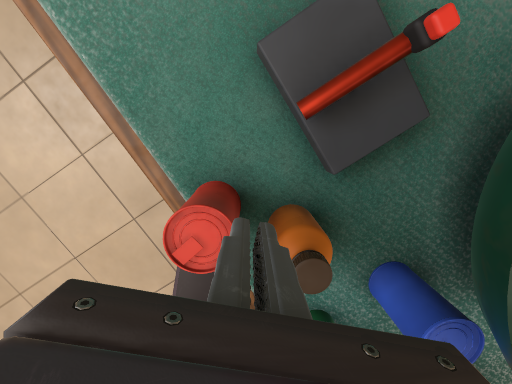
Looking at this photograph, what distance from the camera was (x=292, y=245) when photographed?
236mm

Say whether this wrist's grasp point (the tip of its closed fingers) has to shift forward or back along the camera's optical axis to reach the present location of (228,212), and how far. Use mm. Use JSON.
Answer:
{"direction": "forward", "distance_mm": 43}

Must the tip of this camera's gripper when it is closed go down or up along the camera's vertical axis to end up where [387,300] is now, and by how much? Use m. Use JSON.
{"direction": "down", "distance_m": 0.097}

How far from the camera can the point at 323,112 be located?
0.270 meters

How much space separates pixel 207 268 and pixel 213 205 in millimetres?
56

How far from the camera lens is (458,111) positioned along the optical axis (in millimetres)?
302

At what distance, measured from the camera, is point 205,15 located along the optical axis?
27.4cm

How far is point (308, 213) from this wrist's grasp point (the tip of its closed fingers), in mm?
131

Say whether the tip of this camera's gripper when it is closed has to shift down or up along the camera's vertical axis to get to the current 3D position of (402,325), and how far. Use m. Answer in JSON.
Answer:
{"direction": "down", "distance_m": 0.111}

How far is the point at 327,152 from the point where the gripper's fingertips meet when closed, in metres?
0.146

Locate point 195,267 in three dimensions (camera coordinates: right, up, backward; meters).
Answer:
(-0.053, -0.066, -0.223)

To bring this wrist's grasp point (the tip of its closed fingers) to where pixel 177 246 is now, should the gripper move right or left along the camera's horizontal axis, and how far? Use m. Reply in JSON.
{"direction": "left", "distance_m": 0.063}

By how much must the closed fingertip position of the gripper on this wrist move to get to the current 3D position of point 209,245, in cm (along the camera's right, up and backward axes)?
(-3.6, -1.4, -3.6)

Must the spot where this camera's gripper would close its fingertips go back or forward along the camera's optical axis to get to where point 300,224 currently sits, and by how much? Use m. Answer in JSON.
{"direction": "forward", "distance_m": 0.065}

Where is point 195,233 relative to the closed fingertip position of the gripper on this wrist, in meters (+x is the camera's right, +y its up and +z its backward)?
(-0.048, -0.004, -0.033)

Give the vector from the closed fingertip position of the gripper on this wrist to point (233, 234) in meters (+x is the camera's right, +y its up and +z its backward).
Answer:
(-0.010, 0.007, 0.035)

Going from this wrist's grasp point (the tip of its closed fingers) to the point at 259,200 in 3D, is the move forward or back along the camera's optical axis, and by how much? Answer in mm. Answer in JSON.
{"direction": "forward", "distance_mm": 138}

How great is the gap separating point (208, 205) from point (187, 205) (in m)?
0.020

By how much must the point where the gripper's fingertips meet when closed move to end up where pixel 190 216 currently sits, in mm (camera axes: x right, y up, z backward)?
(-51, 11, -30)

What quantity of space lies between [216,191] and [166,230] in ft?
0.224
